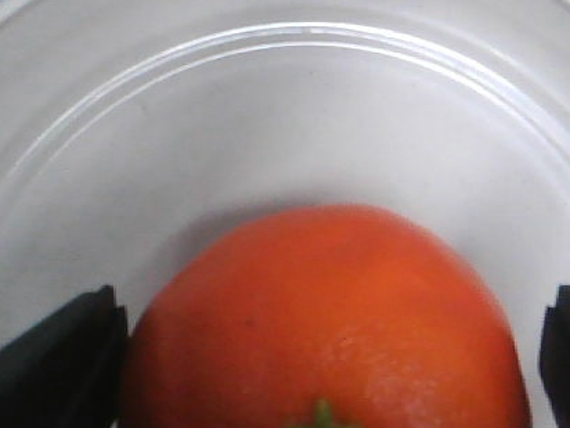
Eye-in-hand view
Pick the farther one: the spot at pixel (123, 414) or the spot at pixel (115, 195).
spot at pixel (115, 195)
closest to cam between the spot at pixel (562, 176) and the spot at pixel (397, 313)?
spot at pixel (397, 313)
depth of the spot at pixel (235, 68)
Use cm.
16.5
Judging from the image, how far is the spot at pixel (115, 195) from the spot at pixel (562, 176)? Use cm.
10.7
What's the length of the vector from the spot at pixel (169, 157) to the spot at pixel (235, 68)? Use cm.
2.7
How far does the spot at pixel (169, 157) lie from the point of view of this shot? Use cm.
16.1
i need the depth for the spot at pixel (179, 204)
Use cm.
16.0
How far apart are the spot at pixel (397, 313) and the spot at pixel (123, 414) in real space, point to point? Use cm.
4.4
